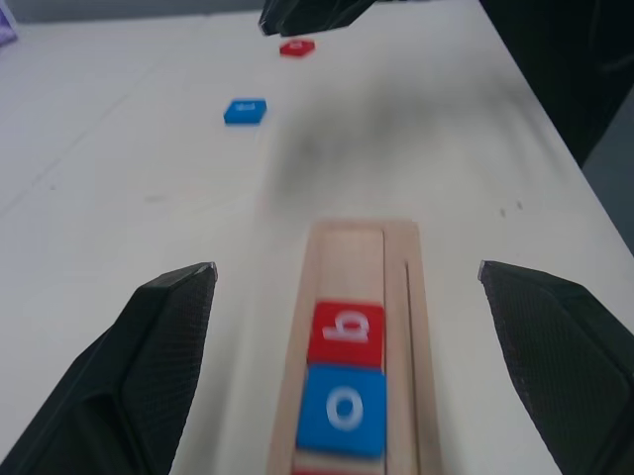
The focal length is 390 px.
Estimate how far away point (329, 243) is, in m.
0.212
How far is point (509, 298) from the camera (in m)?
0.089
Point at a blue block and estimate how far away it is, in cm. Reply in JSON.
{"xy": [246, 110], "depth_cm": 33.0}
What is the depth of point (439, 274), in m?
0.197
